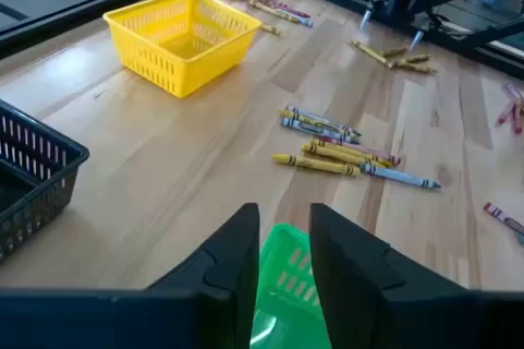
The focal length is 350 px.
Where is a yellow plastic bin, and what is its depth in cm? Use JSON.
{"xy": [182, 35], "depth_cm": 46.9}
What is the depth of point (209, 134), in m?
0.355
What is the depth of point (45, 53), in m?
0.383
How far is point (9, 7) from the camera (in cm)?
197.9
